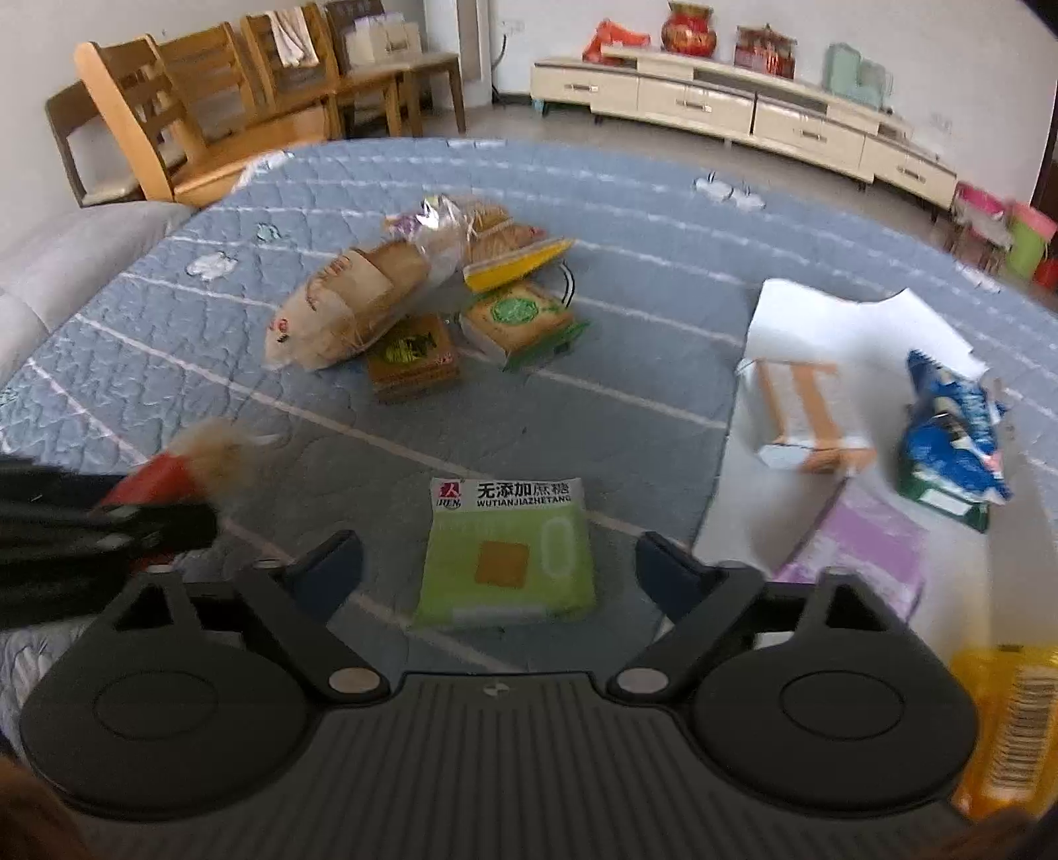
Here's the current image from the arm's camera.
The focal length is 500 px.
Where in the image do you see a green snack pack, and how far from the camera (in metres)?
column 505, row 556, 0.151 m

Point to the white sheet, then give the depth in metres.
column 853, row 330, 0.223 m

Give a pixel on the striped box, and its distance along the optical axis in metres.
column 803, row 416, 0.178 m

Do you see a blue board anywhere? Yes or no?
no

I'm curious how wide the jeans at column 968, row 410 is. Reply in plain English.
I'd need a view that shows the jeans, and this one doesn't.

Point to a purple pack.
column 867, row 549

